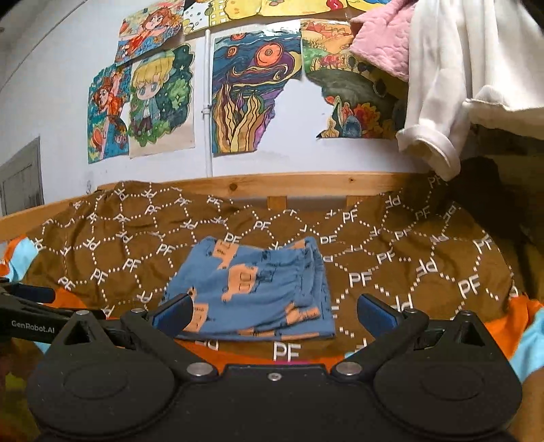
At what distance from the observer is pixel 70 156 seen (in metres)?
0.80

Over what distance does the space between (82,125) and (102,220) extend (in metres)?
0.66

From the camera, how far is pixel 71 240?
1.263 ft

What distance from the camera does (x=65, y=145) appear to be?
0.80m

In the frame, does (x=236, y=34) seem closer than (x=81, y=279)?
No

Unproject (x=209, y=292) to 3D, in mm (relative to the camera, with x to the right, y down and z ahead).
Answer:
(-92, 81, 345)

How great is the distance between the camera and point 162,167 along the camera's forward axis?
0.73 metres

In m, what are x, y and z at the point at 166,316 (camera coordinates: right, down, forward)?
(-0.048, 0.035, 0.101)

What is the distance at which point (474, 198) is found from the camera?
355mm

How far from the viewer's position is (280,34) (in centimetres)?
55.6

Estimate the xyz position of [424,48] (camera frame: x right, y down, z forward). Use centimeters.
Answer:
(26.2, -32.8, 29.3)

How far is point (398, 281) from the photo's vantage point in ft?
1.02

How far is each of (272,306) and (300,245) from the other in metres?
0.12

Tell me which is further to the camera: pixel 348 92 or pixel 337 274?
pixel 348 92

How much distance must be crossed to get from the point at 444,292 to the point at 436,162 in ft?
0.75

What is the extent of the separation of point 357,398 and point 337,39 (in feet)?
2.53

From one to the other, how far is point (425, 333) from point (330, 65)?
690mm

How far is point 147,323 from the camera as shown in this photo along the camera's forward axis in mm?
78

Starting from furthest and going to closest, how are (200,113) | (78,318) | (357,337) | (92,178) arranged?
(92,178), (200,113), (357,337), (78,318)

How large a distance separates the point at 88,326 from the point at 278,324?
9.49 inches

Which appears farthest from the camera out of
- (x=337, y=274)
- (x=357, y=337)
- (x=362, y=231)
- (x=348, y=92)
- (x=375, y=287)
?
(x=348, y=92)

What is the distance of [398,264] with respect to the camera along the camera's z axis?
13.53 inches

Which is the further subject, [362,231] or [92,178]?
[92,178]
